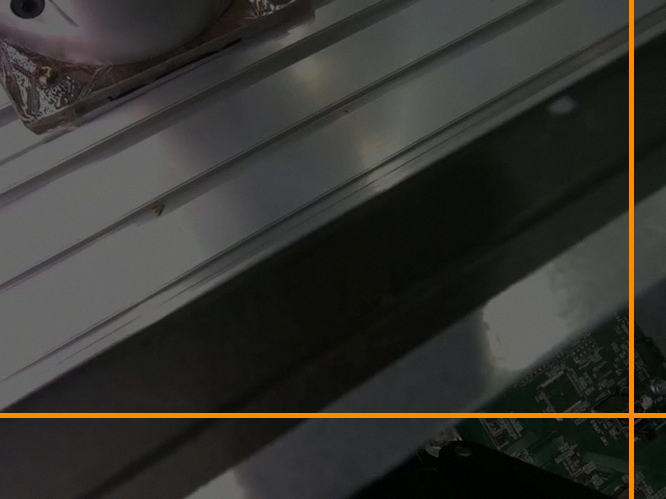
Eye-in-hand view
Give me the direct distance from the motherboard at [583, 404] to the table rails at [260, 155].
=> Measured in 3D, the distance from the motherboard at [583, 404] to the table rails at [260, 155] is 19.7 cm.
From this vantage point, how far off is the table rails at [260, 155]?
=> The camera's distance to the table rails at [260, 155] comes out to 21.6 cm.
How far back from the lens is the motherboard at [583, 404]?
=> The depth of the motherboard at [583, 404] is 18.7 cm.
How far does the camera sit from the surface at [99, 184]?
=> Relative to the camera, the surface at [99, 184] sits at a depth of 20.6 cm.
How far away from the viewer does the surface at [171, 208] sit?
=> The camera is separated from the surface at [171, 208] by 20.9 cm.
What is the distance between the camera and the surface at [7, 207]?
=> Along the camera's viewing axis, the surface at [7, 207] is 20.1 cm out.
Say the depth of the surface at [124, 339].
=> Measured from the camera, the surface at [124, 339] is 19.4 cm away.
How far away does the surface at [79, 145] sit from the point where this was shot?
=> The depth of the surface at [79, 145] is 20.8 cm.
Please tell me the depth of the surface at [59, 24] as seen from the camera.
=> In camera coordinates, the surface at [59, 24] has a depth of 18.6 cm.
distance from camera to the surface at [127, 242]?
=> Measured from the camera, the surface at [127, 242] is 20.3 cm away.
